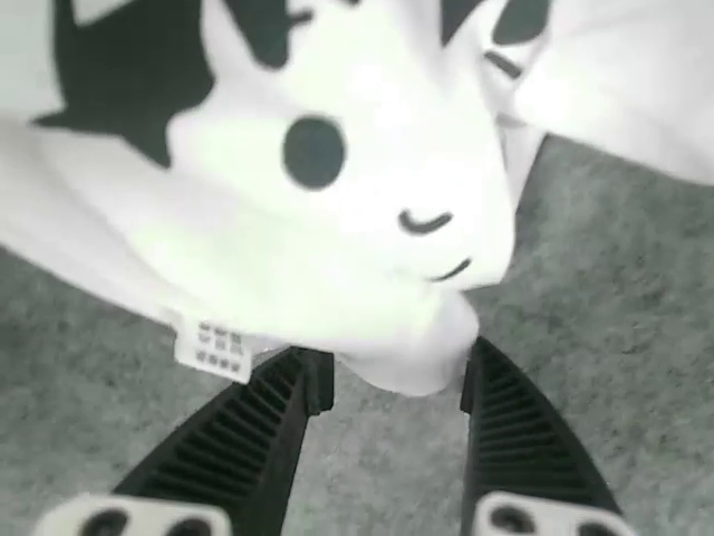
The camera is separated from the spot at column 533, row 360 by 15 cm.
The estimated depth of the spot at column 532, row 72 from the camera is 10 cm.
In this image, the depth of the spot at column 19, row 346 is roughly 15 cm.
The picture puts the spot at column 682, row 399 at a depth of 15 cm.
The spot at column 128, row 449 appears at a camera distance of 17 cm.
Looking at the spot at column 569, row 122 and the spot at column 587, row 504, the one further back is the spot at column 569, row 122.
